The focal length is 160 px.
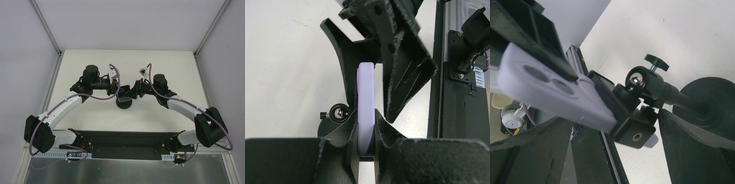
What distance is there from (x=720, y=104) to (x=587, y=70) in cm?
43.3

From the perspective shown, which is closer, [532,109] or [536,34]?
[536,34]

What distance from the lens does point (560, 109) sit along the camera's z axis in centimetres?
9.9

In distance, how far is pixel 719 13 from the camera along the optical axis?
0.285 m

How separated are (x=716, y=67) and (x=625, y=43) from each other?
256 millimetres

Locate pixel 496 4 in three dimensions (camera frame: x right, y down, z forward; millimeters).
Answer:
(-77, -58, 111)

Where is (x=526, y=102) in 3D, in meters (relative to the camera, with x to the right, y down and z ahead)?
(-0.047, 0.006, 0.090)

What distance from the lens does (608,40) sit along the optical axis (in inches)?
20.88

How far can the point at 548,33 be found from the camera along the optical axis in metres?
0.155

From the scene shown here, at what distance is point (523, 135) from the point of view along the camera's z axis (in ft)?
0.289

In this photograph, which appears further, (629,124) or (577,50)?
(577,50)

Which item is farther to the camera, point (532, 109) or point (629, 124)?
point (532, 109)

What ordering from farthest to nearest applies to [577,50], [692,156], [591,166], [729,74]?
[577,50]
[591,166]
[729,74]
[692,156]

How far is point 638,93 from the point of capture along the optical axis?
0.142 m

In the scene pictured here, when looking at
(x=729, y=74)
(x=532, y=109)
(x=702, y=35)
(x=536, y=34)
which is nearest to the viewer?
(x=536, y=34)

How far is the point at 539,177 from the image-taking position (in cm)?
8.6

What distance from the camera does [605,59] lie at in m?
0.514

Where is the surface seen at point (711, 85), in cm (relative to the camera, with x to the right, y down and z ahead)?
(15.8, -1.1, 25.5)

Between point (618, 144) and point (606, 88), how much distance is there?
26.0cm

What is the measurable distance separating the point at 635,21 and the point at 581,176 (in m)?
0.449

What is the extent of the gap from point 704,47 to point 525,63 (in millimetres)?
294

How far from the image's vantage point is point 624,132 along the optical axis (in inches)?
4.84

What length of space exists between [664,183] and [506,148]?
28.0cm
